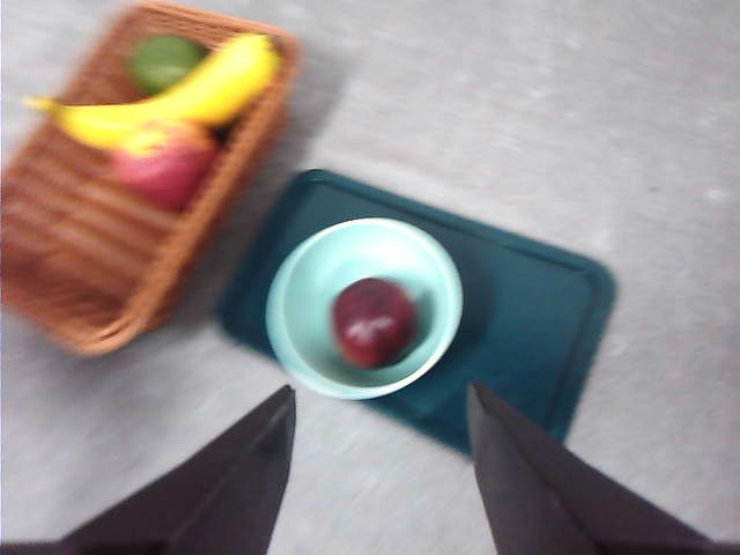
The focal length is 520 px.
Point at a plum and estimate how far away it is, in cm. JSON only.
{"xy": [374, 311], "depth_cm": 32.7}
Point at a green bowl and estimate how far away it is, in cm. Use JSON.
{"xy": [374, 248], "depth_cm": 37.5}
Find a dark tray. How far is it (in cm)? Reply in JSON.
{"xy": [538, 300], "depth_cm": 36.9}
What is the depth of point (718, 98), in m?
0.407
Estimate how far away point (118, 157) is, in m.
0.393
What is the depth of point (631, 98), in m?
0.420
